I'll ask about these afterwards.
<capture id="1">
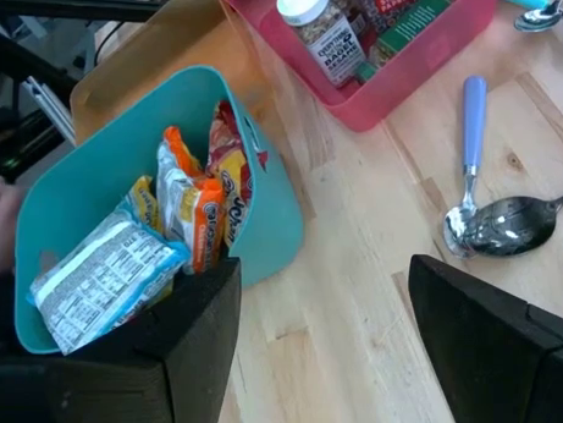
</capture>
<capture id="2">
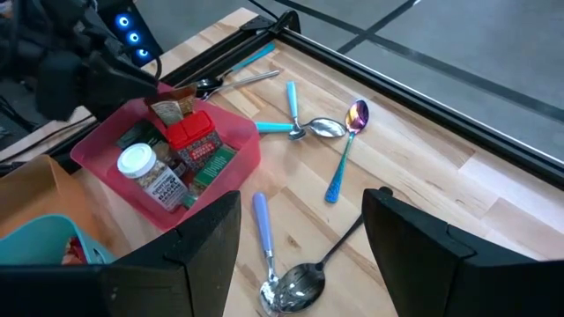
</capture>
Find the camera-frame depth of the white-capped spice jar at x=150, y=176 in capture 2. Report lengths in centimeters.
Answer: 35.6 cm from the camera.
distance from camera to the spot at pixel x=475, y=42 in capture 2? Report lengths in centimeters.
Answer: It's about 176.1 cm away.
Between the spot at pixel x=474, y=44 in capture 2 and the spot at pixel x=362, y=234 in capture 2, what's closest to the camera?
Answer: The closer one is the spot at pixel x=362, y=234 in capture 2.
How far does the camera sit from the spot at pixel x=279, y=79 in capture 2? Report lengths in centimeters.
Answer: The depth is 55.2 cm.
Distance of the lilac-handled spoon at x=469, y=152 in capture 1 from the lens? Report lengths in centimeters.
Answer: That's 32.2 cm.
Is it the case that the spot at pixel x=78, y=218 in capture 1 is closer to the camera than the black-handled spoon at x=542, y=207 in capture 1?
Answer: No.
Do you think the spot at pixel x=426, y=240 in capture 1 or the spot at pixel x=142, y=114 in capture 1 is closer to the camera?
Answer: That would be the spot at pixel x=426, y=240 in capture 1.
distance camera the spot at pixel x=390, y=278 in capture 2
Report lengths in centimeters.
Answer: I'd estimate 9.2 cm.
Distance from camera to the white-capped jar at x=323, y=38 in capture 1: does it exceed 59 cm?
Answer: No.
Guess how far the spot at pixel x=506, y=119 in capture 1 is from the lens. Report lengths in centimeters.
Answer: Depth: 32.2 cm.
